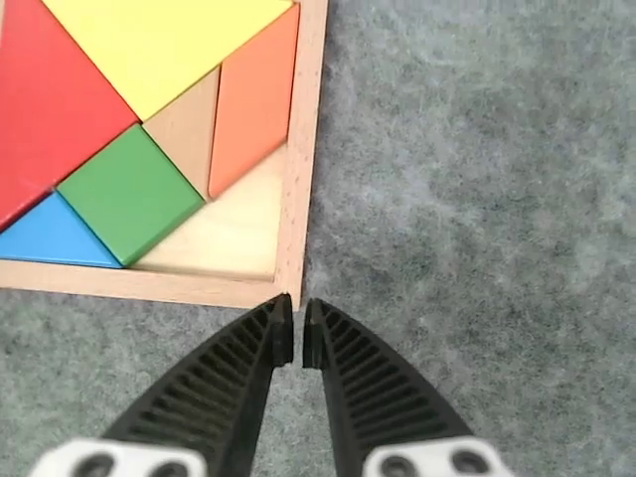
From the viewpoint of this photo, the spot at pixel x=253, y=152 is 16.0 centimetres away.
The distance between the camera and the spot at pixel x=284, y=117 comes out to 16.1 centimetres.
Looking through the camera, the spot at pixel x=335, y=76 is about 17.2 centimetres away.
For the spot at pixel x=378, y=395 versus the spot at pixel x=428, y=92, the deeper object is the spot at pixel x=428, y=92.
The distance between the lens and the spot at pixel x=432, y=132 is 17.4 centimetres.
